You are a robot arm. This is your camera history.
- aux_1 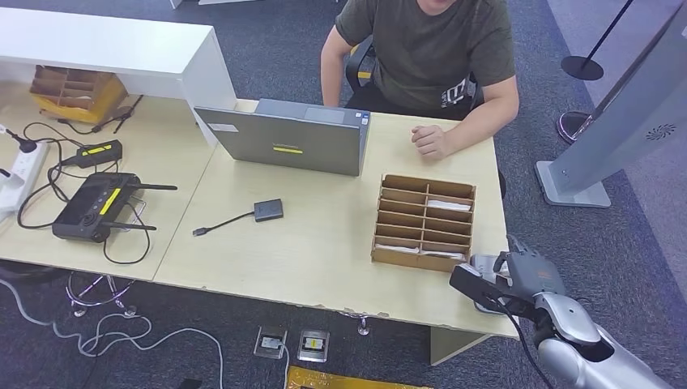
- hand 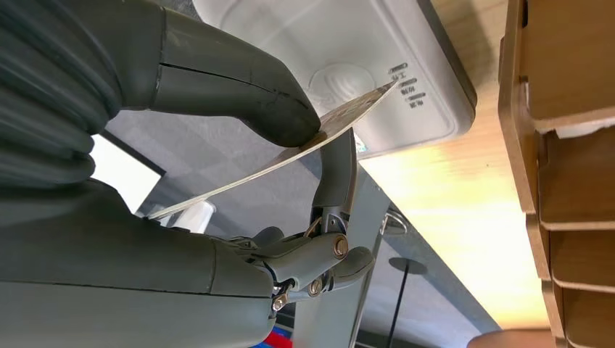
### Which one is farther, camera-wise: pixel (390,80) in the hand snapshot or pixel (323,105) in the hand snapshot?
Of pixel (390,80) in the hand snapshot and pixel (323,105) in the hand snapshot, the more distant from the viewpoint is pixel (323,105) in the hand snapshot.

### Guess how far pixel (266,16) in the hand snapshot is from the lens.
The image puts pixel (266,16) in the hand snapshot at a depth of 12.5 centimetres.

